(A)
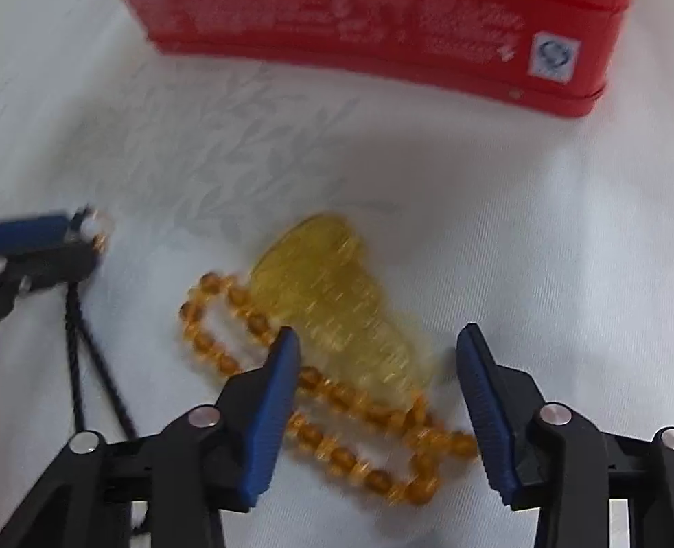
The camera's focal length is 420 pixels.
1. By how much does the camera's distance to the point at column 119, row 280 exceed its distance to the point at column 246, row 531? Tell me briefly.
Estimated 1.8 inches.
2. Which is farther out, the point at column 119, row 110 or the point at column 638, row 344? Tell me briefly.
The point at column 119, row 110, by depth.
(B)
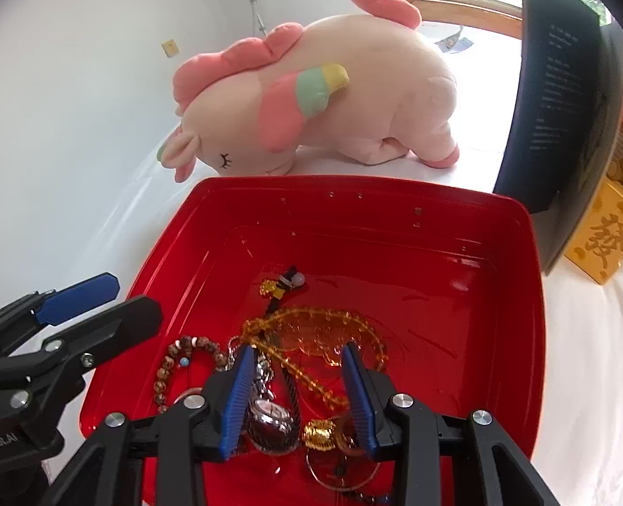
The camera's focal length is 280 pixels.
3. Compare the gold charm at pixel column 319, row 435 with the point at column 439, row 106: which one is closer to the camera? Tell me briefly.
The gold charm at pixel column 319, row 435, by the look of it.
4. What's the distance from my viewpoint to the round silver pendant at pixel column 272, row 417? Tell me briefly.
About 5.4 inches from the camera.
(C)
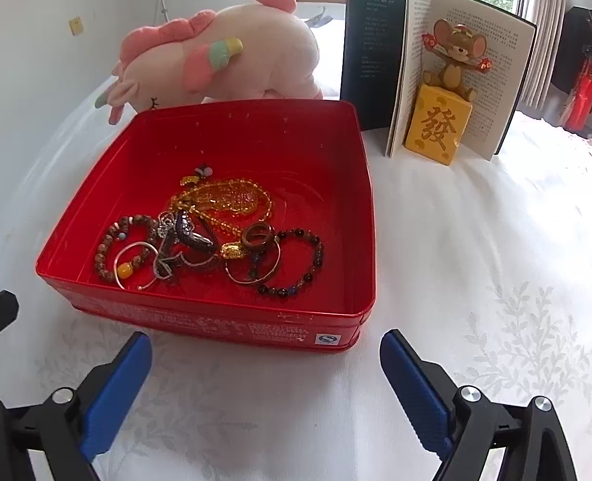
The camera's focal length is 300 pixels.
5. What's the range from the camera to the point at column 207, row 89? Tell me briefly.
Depth: 12.9 inches.
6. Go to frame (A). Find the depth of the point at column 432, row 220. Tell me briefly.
5.5 inches.
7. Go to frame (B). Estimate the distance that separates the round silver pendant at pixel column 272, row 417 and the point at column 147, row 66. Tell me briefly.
Around 54.6 inches.
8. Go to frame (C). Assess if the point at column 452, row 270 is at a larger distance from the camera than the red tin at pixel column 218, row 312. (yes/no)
Yes
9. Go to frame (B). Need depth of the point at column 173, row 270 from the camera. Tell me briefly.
Estimated at 8.0 inches.
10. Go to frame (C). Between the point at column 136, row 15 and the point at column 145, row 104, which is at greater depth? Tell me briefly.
I'd go with the point at column 136, row 15.
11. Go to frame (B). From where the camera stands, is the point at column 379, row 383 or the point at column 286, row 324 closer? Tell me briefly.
The point at column 379, row 383 is closer.
